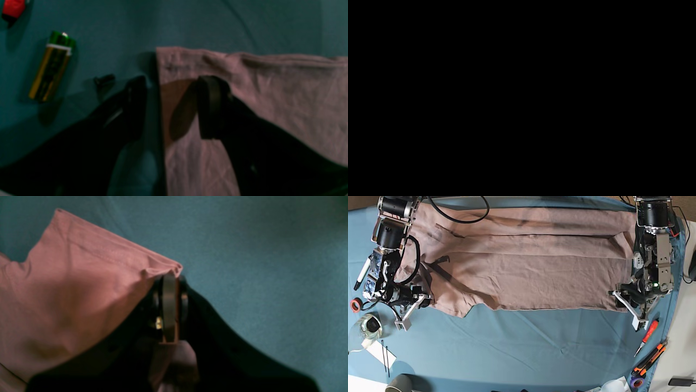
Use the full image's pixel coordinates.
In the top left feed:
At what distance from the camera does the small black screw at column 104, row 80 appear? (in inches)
Approx. 4.3 inches
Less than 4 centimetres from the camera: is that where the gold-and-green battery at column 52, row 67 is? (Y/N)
N
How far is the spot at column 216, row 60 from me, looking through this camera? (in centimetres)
Approx. 11.3 centimetres
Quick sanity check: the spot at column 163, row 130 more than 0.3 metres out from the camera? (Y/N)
N
